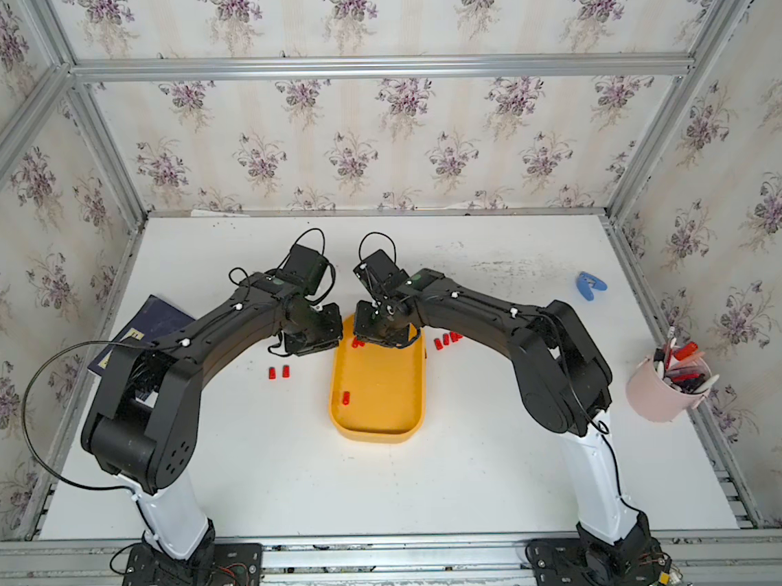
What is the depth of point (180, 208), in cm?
125.1
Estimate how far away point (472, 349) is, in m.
1.01
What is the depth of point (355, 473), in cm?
84.7
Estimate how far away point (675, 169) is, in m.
1.06
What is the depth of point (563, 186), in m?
1.24
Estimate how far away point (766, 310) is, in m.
0.86
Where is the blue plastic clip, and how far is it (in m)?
(585, 283), 1.084 m
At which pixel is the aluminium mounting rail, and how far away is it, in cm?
(723, 567), 76.6 cm
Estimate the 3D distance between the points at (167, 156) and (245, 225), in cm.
23.5
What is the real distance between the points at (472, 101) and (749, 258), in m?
0.58
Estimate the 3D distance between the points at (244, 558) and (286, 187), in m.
0.77
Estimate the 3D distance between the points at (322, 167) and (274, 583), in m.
0.82
